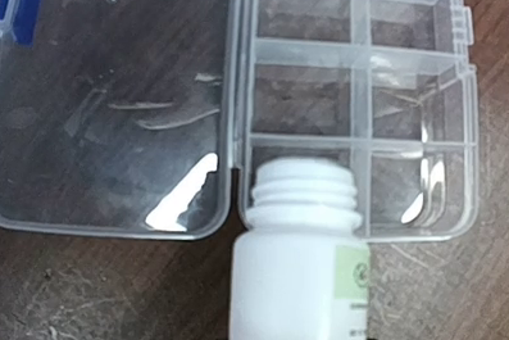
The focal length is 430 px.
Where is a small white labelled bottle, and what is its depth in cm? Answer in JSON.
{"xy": [298, 326], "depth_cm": 7.3}
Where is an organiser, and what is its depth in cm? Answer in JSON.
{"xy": [200, 22], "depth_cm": 12.9}
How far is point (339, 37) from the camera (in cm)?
13.1
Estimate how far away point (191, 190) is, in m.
0.123
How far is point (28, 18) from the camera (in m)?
0.107
